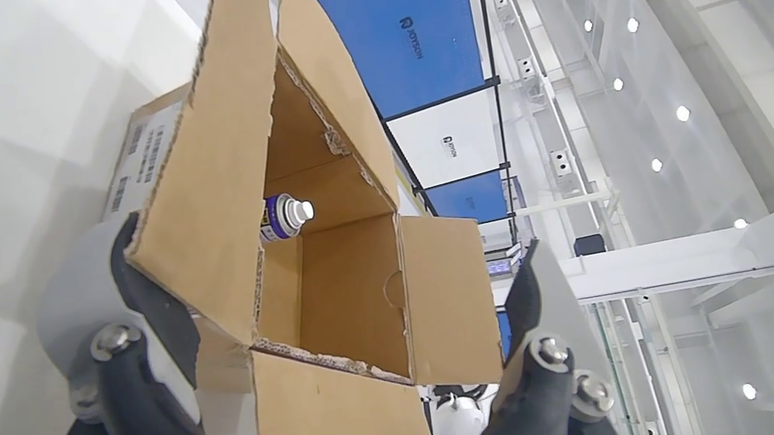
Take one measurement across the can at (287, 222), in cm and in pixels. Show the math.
Actual size ≈ 5.0 cm
Edges: (287, 193), (287, 239)
Size in the image = 239 − 193 = 46 px
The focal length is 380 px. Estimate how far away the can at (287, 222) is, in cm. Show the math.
Depth = focal length × actual size ÷ size in the image = 380 × 5.0 ÷ 46 = 41.3 cm
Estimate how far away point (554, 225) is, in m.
6.902
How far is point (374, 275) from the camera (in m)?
0.526
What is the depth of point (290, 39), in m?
0.318
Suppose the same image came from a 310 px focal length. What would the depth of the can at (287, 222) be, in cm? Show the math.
Depth = focal length × actual size ÷ size in the image = 310 × 5.0 ÷ 46 = 33.7 cm
